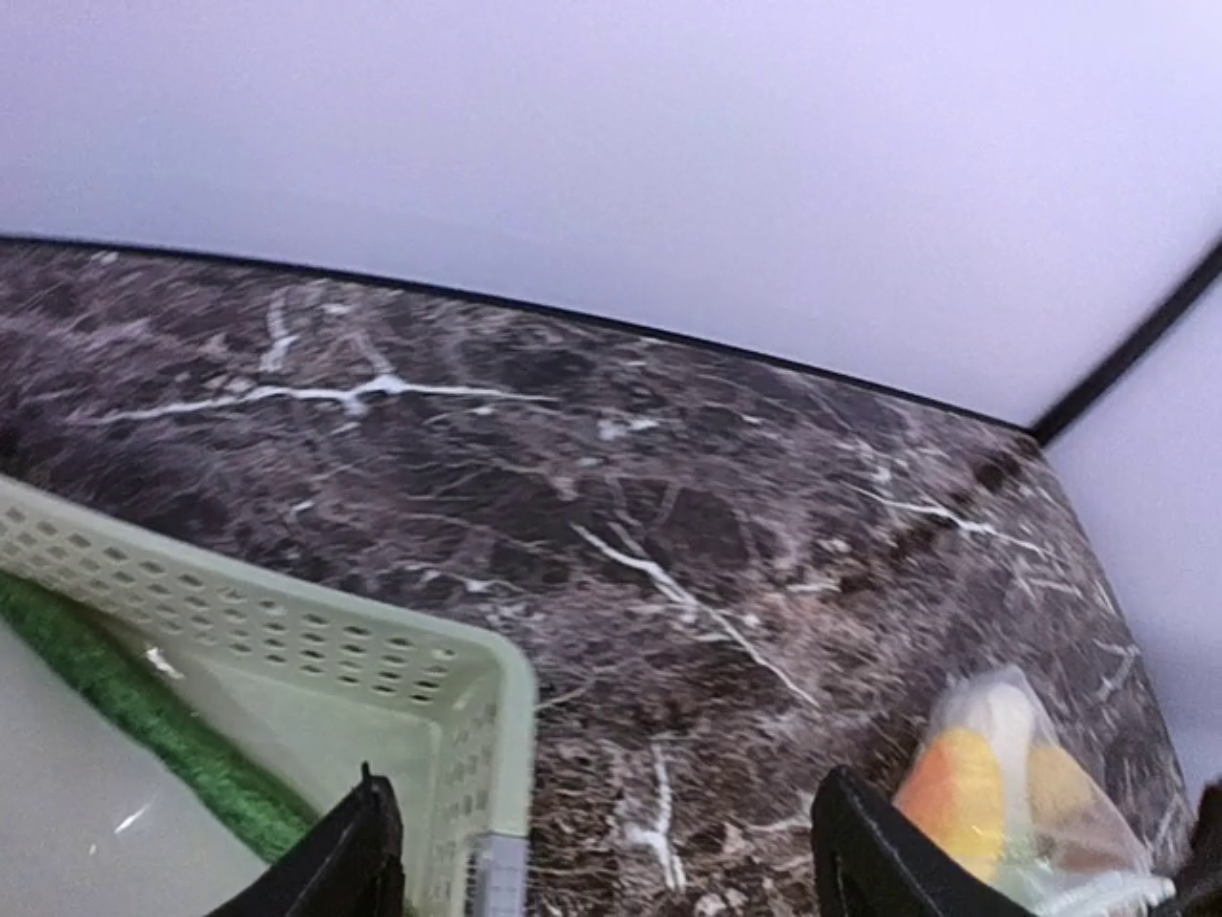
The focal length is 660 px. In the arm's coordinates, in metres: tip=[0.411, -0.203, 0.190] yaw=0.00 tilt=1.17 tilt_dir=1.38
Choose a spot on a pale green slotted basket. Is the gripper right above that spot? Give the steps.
Pale green slotted basket: pixel (319, 679)
Going straight down, the gripper lands at: (460, 861)
Offset right in the picture ≈ -0.053 m
Offset up in the picture ≈ 0.067 m
Picture right, in the arm's axes = (cos(yaw), sin(yaw)) = (cos(0.00), sin(0.00)) = (1.000, 0.000)
Picture up, in the arm's axes = (-sin(yaw), cos(yaw)) = (0.000, 1.000)
Move = offset right · picture right + offset up · picture up = -0.053 · (1.000, 0.000) + 0.067 · (0.000, 1.000) = (-0.053, 0.067) m
Target = tip + move = (0.411, -0.203) + (-0.053, 0.067) = (0.358, -0.136) m
Distance to move = √((-0.053)² + 0.067²) = 0.085 m
Lined up (within 0.02 m)? 0.085 ≥ 0.02, so no
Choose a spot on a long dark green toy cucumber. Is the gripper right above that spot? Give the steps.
Long dark green toy cucumber: pixel (252, 803)
Going straight down, the gripper lands at: (460, 861)
Offset right in the picture ≈ -0.070 m
Offset up in the picture ≈ 0.013 m
Picture right, in the arm's axes = (cos(yaw), sin(yaw)) = (cos(0.00), sin(0.00)) = (1.000, 0.000)
Picture up, in the arm's axes = (-sin(yaw), cos(yaw)) = (0.000, 1.000)
Move = offset right · picture right + offset up · picture up = -0.070 · (1.000, 0.000) + 0.013 · (0.000, 1.000) = (-0.070, 0.013) m
Target = tip + move = (0.411, -0.203) + (-0.070, 0.013) = (0.341, -0.190) m
Distance to move = √((-0.070)² + 0.013²) = 0.071 m
Lined up (within 0.02 m)? 0.071 ≥ 0.02, so no
